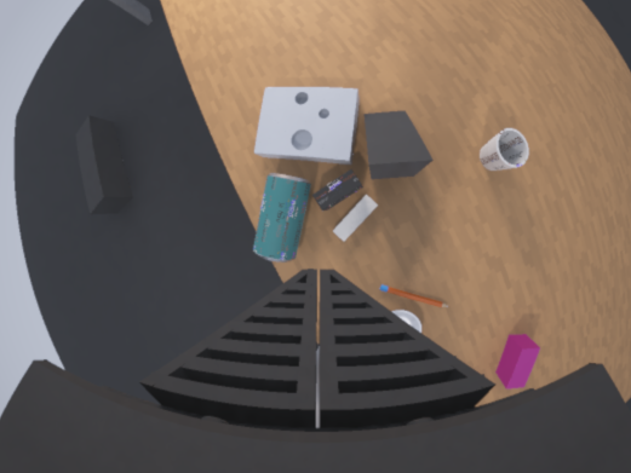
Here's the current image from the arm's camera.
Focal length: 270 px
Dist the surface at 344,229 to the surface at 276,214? 0.104 metres
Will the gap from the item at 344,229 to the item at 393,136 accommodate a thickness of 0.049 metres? No
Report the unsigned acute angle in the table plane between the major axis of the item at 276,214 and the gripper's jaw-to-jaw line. 78 degrees
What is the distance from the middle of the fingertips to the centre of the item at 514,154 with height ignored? 0.239 metres
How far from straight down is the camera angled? 14 degrees
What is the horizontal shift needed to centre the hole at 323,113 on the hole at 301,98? 0.045 metres
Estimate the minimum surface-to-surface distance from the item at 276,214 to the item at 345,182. 0.008 metres
